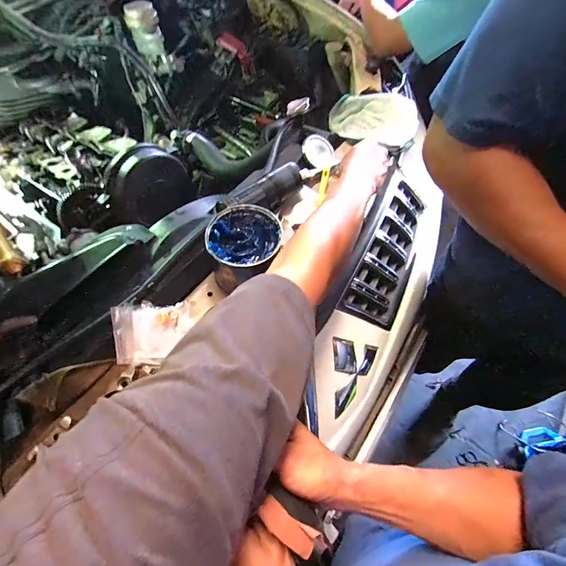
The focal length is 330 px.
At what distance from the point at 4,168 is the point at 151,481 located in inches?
33.78

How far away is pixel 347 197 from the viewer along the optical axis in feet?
1.51

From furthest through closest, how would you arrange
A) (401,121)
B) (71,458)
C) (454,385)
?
(454,385), (401,121), (71,458)

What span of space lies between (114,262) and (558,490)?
21.64 inches

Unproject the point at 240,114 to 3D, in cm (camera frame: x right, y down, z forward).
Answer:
(-12.5, -50.1, 97.9)

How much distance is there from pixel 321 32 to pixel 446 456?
4.886ft

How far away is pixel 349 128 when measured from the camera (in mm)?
704

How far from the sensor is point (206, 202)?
58.1 cm

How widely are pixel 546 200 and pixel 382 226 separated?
31.2 centimetres

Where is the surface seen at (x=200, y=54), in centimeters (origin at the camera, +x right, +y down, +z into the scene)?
(-24.4, -67.3, 96.8)

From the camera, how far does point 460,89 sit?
1.188ft

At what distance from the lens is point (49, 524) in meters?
0.15

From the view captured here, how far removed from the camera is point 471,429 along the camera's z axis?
4.287ft

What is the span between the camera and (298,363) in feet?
0.92

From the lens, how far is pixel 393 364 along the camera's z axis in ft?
2.24

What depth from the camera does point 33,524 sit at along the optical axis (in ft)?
0.49

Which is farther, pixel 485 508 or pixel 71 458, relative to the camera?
pixel 485 508

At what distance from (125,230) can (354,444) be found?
0.54m

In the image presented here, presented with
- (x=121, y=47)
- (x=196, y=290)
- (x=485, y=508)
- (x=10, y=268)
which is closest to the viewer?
(x=485, y=508)

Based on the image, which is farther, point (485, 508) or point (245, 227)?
point (245, 227)

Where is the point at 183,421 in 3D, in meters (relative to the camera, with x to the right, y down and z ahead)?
(-0.057, 0.079, 0.188)

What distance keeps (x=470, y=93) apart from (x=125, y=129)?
39.31 inches

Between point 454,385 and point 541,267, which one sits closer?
point 541,267
